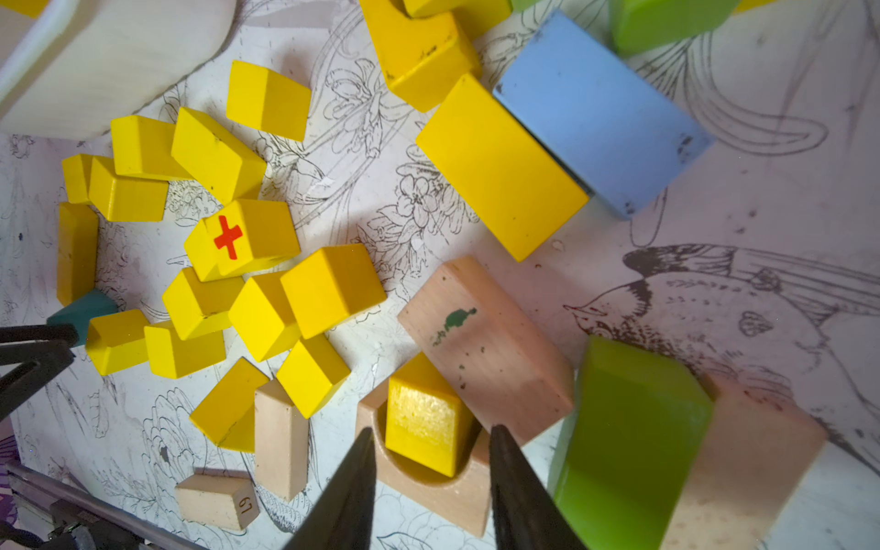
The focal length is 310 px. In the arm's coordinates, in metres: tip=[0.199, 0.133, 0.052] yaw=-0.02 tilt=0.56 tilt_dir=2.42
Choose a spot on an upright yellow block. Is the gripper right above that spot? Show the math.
Upright yellow block: at (424, 414)
Going straight down, the gripper lands at: (455, 415)
Offset right in the image ≈ -0.013 m
Offset up in the image ≈ -0.002 m
Image right, in the arm's axes = (cos(yaw), sin(yaw)) = (cos(-0.02), sin(-0.02)) = (1.000, -0.020)
Image up, in the arm's axes = (-sin(yaw), cos(yaw)) = (0.020, 1.000)
Move = offset right × image right + offset up × image up = -0.013 × (1.000, -0.020) + (-0.002) × (0.020, 1.000) = (-0.013, -0.002) m
Goal = tip + move = (0.199, 0.133) + (-0.013, -0.002) = (0.186, 0.131) m
Length of the move = √((-0.013)² + (-0.002)²) = 0.013 m
Lined up (within 0.02 m)? 0.013 < 0.02, so yes
